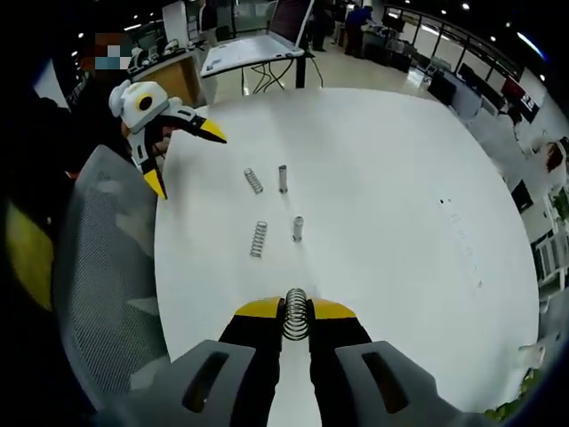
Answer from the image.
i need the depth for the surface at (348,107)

Along the camera's viewing axis, the surface at (348,107) is 46.0 centimetres out.

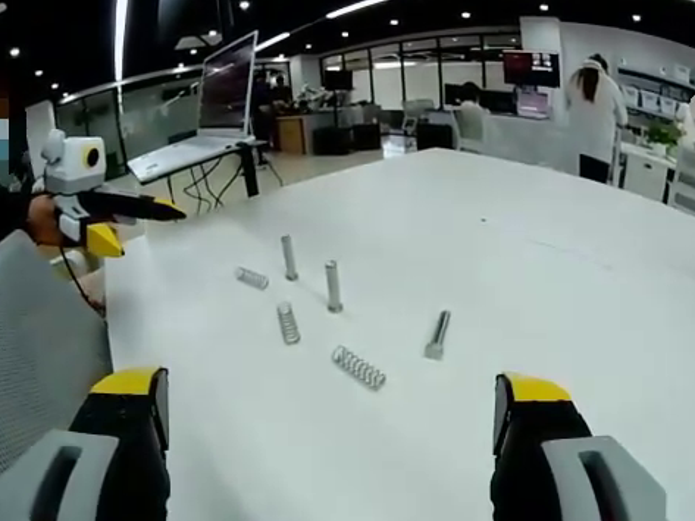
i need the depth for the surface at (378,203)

Along the camera's viewing axis, the surface at (378,203) is 62.8 centimetres out.

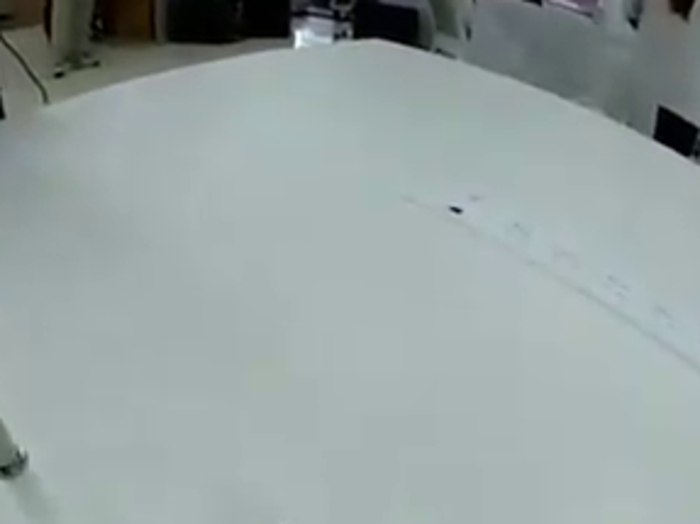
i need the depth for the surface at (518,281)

Along the camera's viewing axis, the surface at (518,281) is 32.6 centimetres out.

